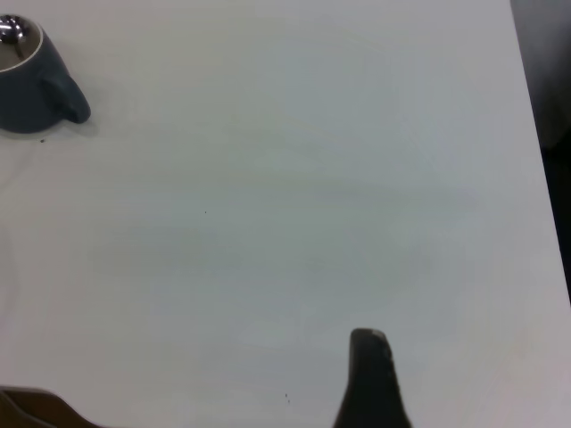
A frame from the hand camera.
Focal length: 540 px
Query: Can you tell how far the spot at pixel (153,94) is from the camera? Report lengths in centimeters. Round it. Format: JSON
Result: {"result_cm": 58}
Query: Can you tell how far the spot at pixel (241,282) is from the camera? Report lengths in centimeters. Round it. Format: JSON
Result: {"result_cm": 49}
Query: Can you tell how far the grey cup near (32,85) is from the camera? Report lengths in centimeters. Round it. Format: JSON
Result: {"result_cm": 50}
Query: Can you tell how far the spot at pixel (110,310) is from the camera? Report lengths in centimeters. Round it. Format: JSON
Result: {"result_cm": 47}
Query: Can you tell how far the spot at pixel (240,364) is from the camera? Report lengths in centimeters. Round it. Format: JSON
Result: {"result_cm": 45}
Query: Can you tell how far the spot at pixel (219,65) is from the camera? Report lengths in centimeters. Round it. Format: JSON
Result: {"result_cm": 60}
